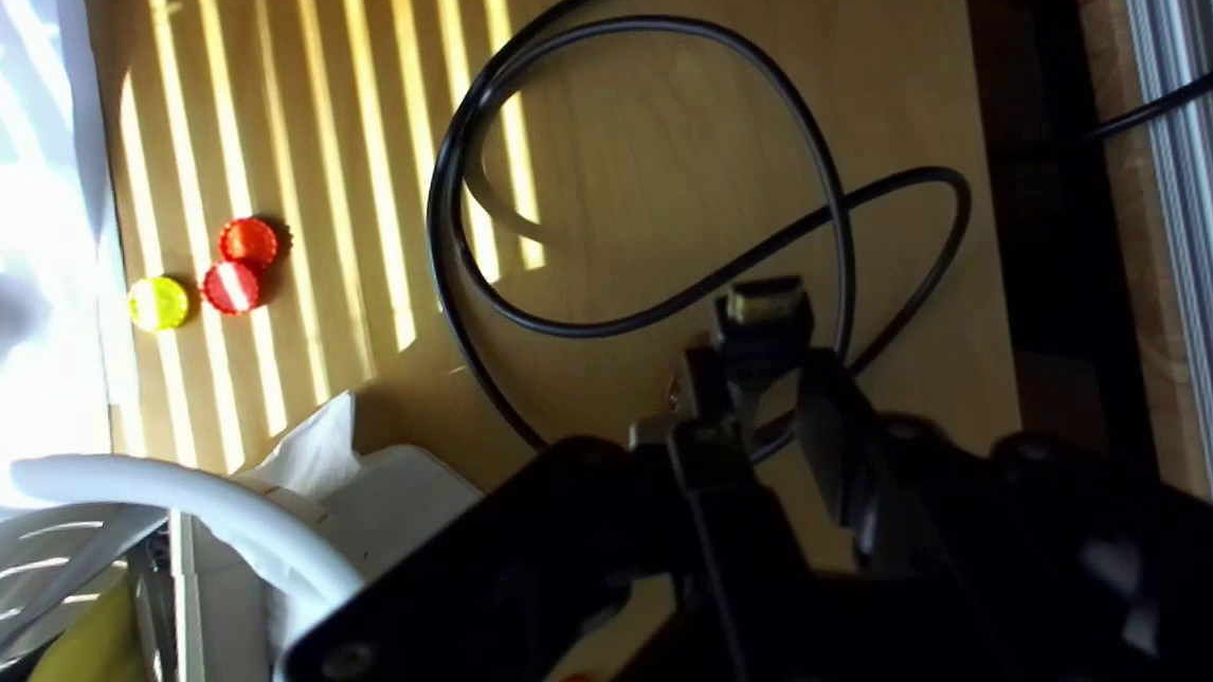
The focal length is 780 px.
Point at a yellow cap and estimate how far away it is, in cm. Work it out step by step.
Pixel: (159, 304)
Edge pixels: (128, 304), (188, 304)
Size in the image = 188 − 128 = 60 px
Physical size ≈ 3.4 cm
Distance from the camera = focal length × physical size ÷ size in the image = 780 × 3.4 ÷ 60 = 44.2 cm
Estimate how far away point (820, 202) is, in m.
0.471
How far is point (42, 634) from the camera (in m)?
0.348
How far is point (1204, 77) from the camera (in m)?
0.441
